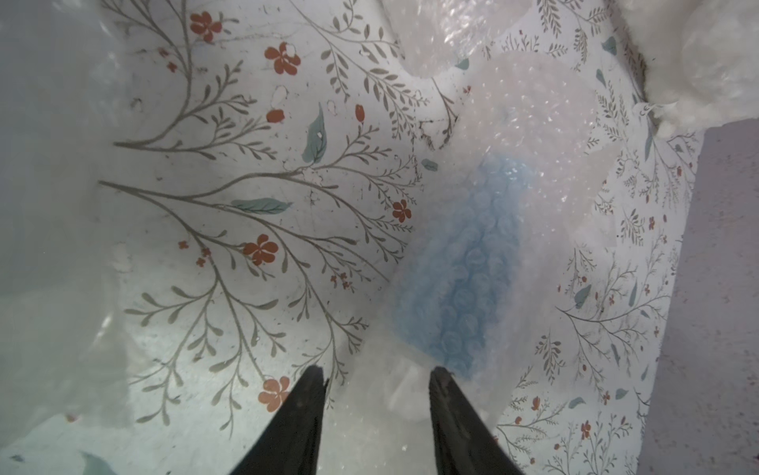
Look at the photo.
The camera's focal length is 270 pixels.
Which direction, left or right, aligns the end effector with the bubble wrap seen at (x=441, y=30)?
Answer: I'm going with right.
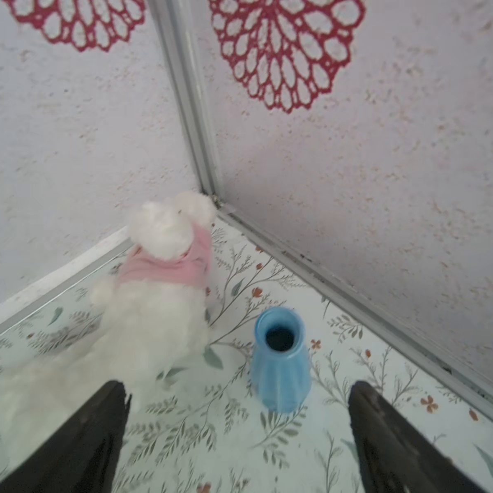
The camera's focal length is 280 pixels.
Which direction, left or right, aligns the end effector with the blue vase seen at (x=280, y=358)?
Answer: I'm going with right.
